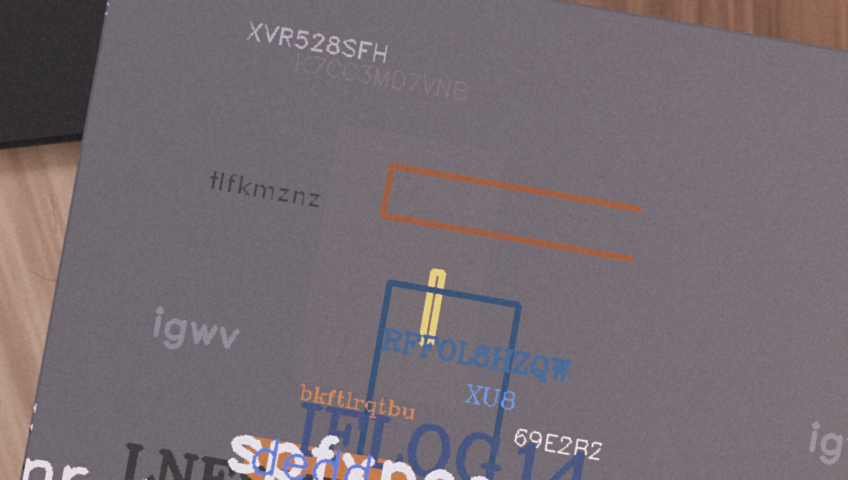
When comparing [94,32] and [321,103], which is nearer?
[321,103]

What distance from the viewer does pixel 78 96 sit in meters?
0.490

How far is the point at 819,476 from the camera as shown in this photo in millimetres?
399

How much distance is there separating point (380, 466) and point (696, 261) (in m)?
0.087

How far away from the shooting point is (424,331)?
0.400m

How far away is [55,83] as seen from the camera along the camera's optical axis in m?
0.490

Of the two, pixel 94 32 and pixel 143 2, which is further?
pixel 94 32

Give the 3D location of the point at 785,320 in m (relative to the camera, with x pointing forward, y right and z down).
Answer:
(0.400, 0.084, 0.019)

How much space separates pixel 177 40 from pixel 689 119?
12.0 cm

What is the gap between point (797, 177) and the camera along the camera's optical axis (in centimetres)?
40.2

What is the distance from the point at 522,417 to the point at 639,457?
28 millimetres

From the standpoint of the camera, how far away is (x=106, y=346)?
15.76 inches

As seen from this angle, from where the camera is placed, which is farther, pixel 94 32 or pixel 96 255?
pixel 94 32

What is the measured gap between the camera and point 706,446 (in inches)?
15.72

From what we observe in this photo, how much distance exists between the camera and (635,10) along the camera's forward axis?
49.9 cm

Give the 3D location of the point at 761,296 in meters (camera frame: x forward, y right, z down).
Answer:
(0.401, 0.078, 0.013)

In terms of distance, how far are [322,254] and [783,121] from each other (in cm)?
11.1

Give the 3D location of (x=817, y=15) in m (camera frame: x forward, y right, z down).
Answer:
(0.499, 0.113, -0.065)

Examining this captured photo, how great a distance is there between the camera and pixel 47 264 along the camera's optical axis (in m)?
0.496

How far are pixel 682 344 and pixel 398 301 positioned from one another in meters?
0.066
